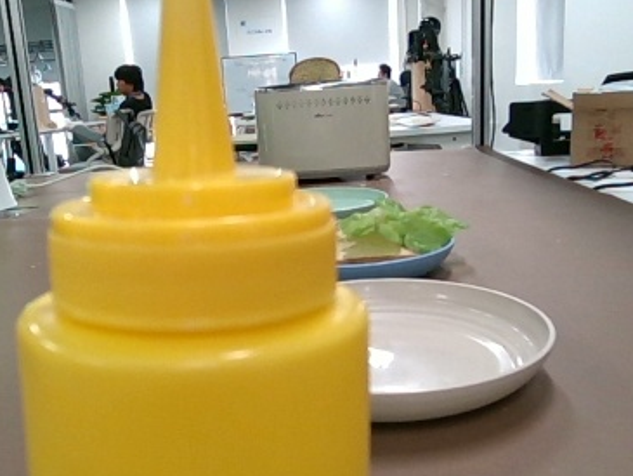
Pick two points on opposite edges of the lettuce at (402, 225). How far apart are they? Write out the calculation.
Actual size ≈ 9.9 cm
Opposite edges: (348, 216), (453, 234)
Size in pixels = √((453 - 348)² + (234 - 216)²) = 107 px
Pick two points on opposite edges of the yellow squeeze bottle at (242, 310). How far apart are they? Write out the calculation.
Actual size ≈ 4.4 cm
Opposite edges: (25, 310), (365, 310)
Size in pixels = 365 - 25 = 340 px
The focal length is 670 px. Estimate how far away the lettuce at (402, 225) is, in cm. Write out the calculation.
Depth = focal length · actual size / size in pixels = 670 · 9.9 / 107 = 62.0 cm
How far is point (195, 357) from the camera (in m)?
0.076
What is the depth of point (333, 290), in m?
0.088
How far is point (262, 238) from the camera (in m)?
0.080
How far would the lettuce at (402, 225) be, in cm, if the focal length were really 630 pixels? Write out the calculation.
Depth = focal length · actual size / size in pixels = 630 · 9.9 / 107 = 58.3 cm
